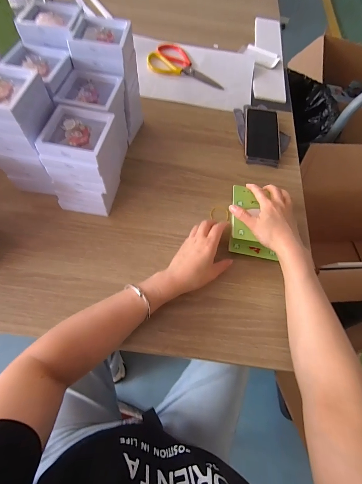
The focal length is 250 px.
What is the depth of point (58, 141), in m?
0.35
